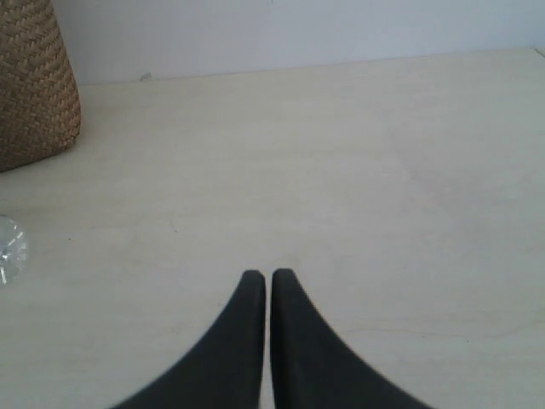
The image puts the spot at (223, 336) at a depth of 8.0 centimeters.
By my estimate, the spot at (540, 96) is 52.1 centimeters from the camera.
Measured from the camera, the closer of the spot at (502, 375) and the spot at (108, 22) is the spot at (502, 375).
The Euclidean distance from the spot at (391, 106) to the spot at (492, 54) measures 22.6 centimeters.
